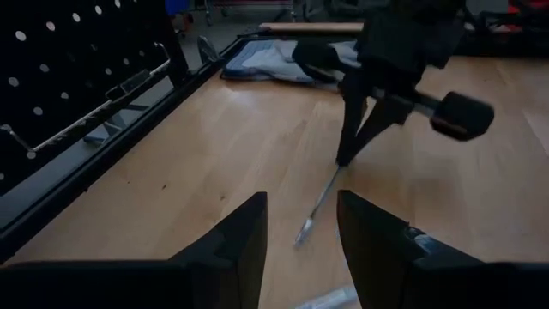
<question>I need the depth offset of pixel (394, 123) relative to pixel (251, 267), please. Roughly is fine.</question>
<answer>19 cm</answer>
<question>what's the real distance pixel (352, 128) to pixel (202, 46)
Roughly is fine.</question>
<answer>39 cm</answer>
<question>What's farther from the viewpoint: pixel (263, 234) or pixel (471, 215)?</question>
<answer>pixel (471, 215)</answer>
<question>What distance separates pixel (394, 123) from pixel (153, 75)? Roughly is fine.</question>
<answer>34 cm</answer>
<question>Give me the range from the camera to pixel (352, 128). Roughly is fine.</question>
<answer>28 cm</answer>
